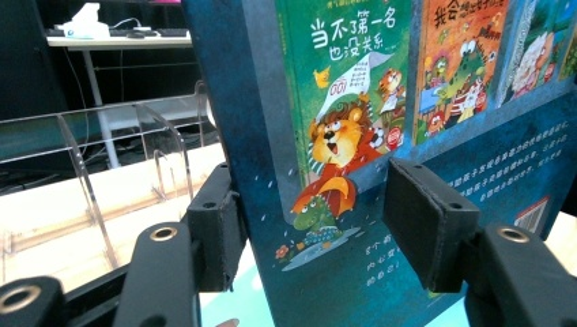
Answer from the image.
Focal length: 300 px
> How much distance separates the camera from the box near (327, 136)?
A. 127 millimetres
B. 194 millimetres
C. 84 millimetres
C.
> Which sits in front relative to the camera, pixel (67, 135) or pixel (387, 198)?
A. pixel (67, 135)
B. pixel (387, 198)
B.
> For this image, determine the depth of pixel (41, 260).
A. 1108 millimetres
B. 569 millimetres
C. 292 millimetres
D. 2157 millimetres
C.
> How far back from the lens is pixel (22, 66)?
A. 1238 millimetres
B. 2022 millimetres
A.
